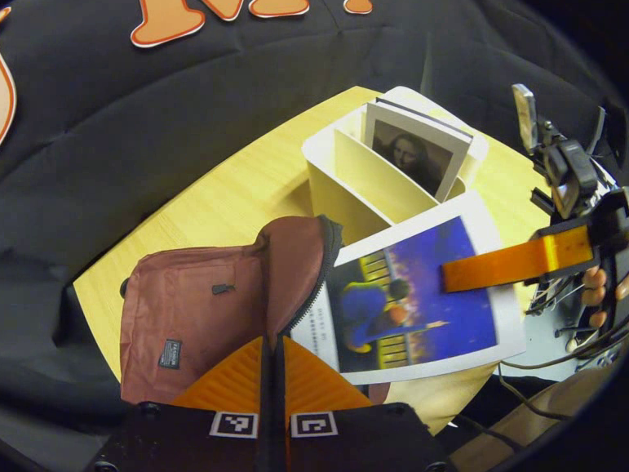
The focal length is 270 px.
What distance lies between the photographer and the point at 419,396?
12.60 inches

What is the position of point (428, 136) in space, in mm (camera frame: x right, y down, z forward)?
(166, -152, 316)

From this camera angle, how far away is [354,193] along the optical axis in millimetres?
339

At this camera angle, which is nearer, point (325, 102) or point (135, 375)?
point (135, 375)

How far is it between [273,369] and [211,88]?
19.11 inches

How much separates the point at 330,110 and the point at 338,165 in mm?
386

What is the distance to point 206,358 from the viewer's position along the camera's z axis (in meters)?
0.29

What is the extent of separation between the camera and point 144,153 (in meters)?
0.37

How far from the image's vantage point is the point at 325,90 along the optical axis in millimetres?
676

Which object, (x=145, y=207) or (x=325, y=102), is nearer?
(x=145, y=207)

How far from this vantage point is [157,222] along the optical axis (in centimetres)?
49.0

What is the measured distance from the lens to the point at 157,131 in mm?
355

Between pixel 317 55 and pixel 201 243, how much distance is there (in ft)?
1.96

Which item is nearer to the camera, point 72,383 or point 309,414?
point 309,414

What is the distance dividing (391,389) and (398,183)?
14.16 inches

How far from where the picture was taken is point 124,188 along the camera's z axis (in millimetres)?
378

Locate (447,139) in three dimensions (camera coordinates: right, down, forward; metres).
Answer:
(0.185, -0.143, 0.297)

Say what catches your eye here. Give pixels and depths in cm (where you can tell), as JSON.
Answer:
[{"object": "white bookshelf", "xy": [347, 175], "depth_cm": 46.3}, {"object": "schoolbag", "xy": [201, 314], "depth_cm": 32.4}, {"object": "zipper teeth", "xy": [319, 293]}, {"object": "desk", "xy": [223, 198], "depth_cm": 53.1}]
